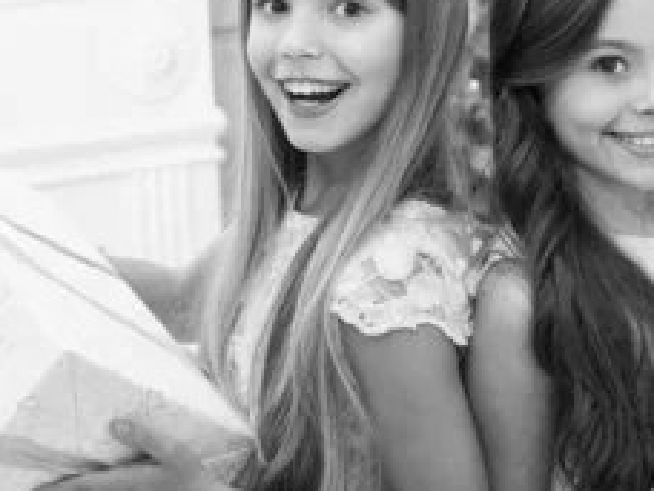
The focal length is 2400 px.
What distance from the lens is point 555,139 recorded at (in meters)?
1.88

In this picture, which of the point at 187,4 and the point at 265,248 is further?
the point at 187,4

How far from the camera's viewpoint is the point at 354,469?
1.86 meters

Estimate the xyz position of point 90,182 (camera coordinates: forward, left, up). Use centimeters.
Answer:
(394, 38, 10)

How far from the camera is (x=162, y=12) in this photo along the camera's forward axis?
3.97 meters

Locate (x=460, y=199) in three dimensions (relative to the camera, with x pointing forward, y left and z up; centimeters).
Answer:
(188, -10, 4)

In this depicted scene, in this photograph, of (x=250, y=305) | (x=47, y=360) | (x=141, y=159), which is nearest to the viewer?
(x=47, y=360)

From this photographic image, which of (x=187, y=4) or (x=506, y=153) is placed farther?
(x=187, y=4)

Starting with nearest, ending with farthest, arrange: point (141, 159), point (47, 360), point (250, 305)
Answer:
1. point (47, 360)
2. point (250, 305)
3. point (141, 159)

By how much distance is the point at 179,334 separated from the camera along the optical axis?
88.2 inches

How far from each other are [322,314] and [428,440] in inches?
5.3

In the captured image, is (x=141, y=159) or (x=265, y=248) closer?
(x=265, y=248)

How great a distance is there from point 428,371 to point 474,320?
0.06 metres

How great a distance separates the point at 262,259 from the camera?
199 centimetres

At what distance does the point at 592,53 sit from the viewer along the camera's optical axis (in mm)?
1818

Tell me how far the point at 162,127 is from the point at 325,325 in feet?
7.18

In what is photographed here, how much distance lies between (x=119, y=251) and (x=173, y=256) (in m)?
0.09

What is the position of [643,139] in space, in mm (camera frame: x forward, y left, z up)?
(1828, -242, 81)

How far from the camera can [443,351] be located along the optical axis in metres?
1.78

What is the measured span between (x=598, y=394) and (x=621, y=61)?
257mm

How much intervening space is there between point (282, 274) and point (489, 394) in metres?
0.23

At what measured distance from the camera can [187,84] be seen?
4.02 m

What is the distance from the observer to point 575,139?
1.84m
